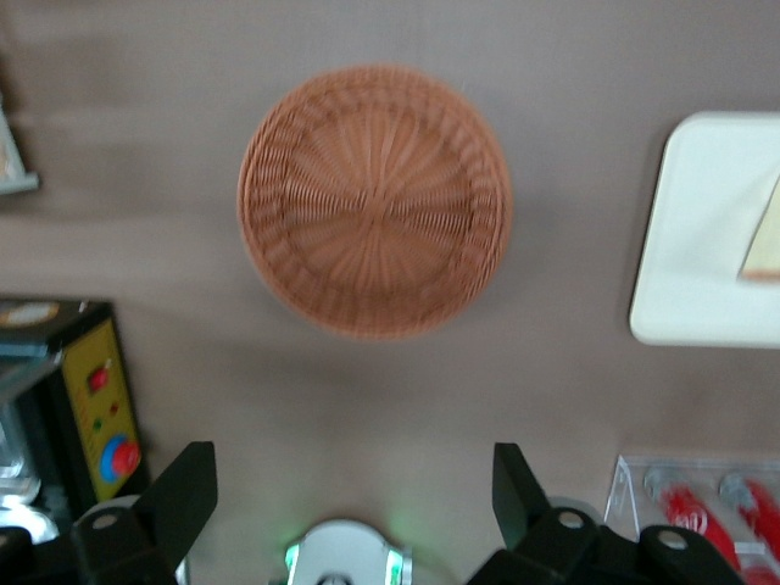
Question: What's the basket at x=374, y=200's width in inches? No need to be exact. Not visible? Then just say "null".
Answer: 11 inches

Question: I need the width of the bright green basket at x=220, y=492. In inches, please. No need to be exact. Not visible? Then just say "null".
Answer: null

